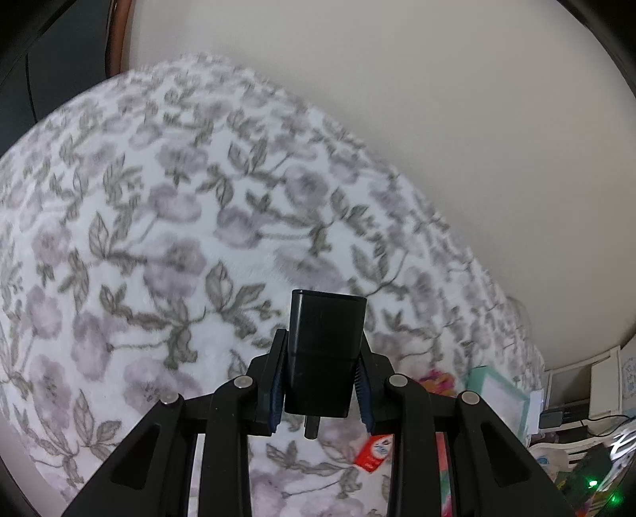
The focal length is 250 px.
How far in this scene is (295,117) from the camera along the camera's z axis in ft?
1.177

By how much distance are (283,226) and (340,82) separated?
333 millimetres

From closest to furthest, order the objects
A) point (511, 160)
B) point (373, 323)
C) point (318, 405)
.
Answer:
point (318, 405) → point (373, 323) → point (511, 160)

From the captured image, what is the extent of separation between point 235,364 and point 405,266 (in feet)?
0.795

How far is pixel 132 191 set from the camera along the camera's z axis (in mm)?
205

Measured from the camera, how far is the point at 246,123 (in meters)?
0.310

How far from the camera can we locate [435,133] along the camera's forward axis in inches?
13.37

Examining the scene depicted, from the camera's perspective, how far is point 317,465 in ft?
0.588

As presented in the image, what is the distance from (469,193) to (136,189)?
1.694ft

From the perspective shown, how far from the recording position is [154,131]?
0.242 meters

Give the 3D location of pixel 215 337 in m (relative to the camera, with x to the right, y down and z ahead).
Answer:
(-0.088, 0.056, 0.193)

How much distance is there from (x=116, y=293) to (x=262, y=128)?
299mm

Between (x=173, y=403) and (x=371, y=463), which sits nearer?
(x=173, y=403)

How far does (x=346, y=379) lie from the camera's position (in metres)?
0.088

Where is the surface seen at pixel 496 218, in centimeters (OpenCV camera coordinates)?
(34.5, -10.6, 36.8)

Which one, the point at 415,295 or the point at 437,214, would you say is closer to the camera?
the point at 415,295

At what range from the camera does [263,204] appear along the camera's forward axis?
0.873ft
